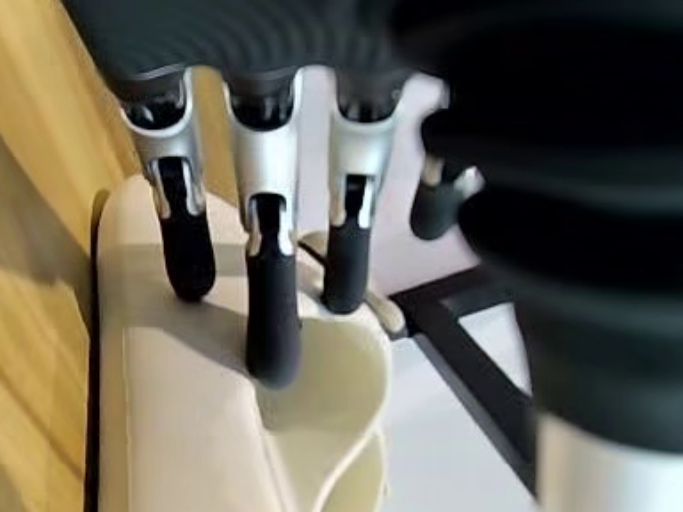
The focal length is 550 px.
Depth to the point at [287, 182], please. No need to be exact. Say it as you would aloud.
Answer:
one hundred nine millimetres
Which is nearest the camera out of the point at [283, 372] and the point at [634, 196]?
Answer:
the point at [634, 196]
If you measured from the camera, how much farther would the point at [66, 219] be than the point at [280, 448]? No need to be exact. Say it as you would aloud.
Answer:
thirty millimetres
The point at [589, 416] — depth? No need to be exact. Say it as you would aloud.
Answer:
fifty-nine millimetres
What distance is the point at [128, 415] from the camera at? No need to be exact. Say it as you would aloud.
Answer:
one hundred millimetres
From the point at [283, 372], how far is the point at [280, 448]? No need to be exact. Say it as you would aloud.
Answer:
sixteen millimetres
